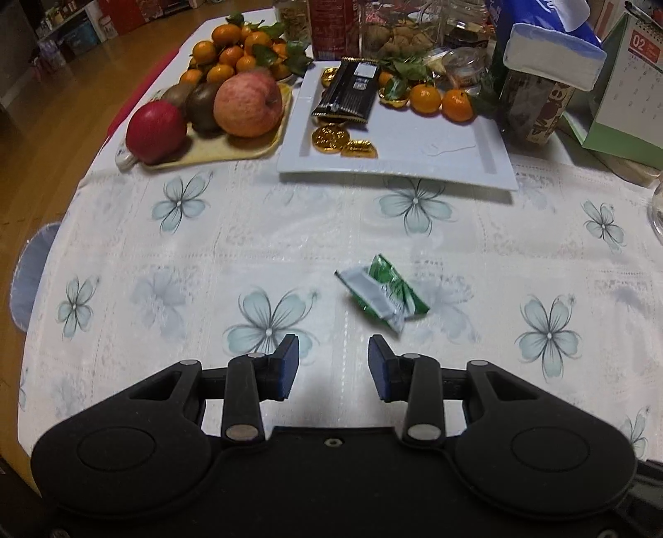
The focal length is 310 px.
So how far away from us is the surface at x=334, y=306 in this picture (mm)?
about 250 mm
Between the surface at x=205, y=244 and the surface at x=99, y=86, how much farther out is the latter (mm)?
about 810 mm
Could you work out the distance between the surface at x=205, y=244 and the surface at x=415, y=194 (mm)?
about 209 mm
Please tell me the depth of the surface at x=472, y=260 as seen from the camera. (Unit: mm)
about 260 mm
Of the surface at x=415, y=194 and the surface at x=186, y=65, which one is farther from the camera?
the surface at x=186, y=65
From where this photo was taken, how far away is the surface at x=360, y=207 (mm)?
about 286 mm
